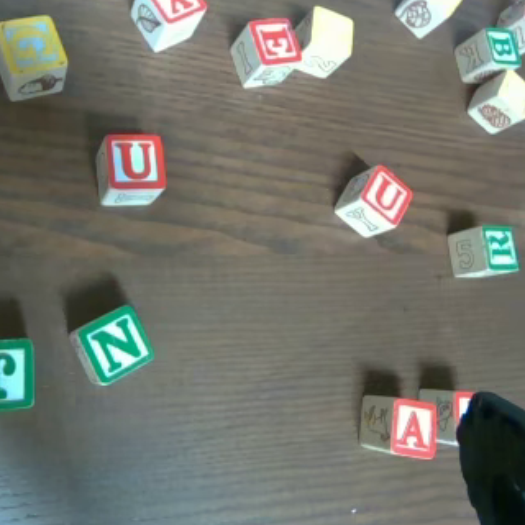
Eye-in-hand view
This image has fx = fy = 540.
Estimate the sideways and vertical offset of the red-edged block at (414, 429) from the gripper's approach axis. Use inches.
In the end effector's frame, pointing the fingers straight at the red-edged block at (414, 429) calls for a shift of 4.8 inches to the right and 6.2 inches down.
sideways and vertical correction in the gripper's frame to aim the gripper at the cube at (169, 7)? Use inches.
To line the gripper up with the cube at (169, 7) in its own frame, it should move 0.6 inches to the left and 2.2 inches up.
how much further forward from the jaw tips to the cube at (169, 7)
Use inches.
Roughly 10.3 inches ahead of the tips.
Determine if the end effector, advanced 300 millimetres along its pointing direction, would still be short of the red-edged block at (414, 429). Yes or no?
no
